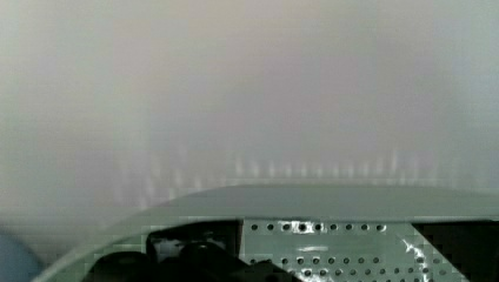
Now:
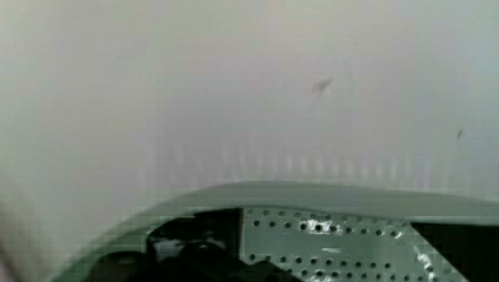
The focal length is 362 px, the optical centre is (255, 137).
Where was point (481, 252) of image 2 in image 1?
on the gripper
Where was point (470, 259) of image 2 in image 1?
on the gripper
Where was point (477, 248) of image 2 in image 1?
on the gripper
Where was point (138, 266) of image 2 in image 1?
on the gripper
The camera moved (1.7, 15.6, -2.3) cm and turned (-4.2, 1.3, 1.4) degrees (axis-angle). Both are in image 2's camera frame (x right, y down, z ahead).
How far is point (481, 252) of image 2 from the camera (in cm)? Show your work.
Match in image 1: it moves with the camera, so can't triangulate
Depth ≈ 12.0 cm
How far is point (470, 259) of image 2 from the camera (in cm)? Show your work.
Match in image 1: it moves with the camera, so can't triangulate
Depth ≈ 12.6 cm
